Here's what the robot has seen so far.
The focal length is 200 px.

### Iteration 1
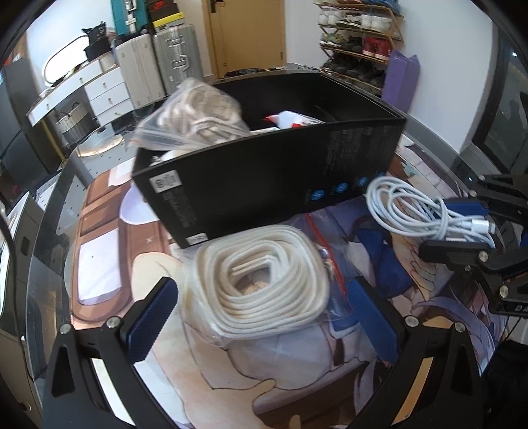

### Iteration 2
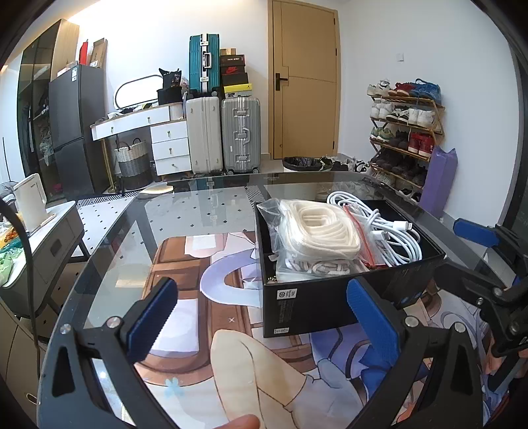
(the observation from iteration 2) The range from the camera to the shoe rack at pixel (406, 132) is 1.232 m.
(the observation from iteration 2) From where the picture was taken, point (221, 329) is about 0.162 m away.
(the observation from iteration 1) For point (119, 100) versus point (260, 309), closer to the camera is point (260, 309).
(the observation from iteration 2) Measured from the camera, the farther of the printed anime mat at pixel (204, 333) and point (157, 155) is point (157, 155).
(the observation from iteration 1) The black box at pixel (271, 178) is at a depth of 0.108 m.
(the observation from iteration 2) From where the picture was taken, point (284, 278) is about 0.133 m away.
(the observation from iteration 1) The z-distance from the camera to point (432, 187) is 0.166 m.
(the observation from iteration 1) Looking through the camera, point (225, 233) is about 0.133 m away.
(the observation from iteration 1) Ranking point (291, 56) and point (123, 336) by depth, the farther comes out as point (291, 56).
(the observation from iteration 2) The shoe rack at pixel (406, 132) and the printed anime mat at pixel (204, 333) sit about 1.813 m from each other.
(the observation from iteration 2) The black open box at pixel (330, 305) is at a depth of 0.137 m.
